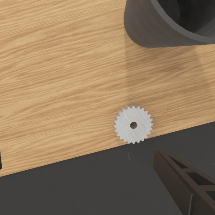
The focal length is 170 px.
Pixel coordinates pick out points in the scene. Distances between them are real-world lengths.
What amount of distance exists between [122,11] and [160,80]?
0.09 m

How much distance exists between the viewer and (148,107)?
20.9 cm

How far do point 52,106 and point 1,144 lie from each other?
80 mm

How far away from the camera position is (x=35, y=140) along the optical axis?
20.1cm

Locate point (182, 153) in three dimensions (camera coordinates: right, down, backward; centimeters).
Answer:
(9.7, 6.1, -22.9)

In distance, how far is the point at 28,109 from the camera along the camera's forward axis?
7.60 inches

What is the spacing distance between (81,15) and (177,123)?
0.557ft

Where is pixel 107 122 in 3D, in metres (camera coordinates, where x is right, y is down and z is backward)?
(-0.001, 0.019, -0.207)

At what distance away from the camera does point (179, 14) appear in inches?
7.44

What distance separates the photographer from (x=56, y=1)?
0.576ft

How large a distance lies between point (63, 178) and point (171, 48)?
20.8 centimetres

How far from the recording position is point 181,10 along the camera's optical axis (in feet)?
0.61

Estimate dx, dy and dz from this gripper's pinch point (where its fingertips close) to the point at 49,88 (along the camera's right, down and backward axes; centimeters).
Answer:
(-4.8, -5.6, -8.3)

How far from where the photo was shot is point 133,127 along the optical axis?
204mm

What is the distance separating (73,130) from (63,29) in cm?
11.7

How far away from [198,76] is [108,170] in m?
0.16

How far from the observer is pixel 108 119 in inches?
8.13

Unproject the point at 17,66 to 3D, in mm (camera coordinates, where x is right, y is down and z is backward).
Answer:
(-102, -46, -183)

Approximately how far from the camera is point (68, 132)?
8.02 inches

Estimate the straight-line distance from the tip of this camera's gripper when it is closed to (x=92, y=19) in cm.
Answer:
15.0
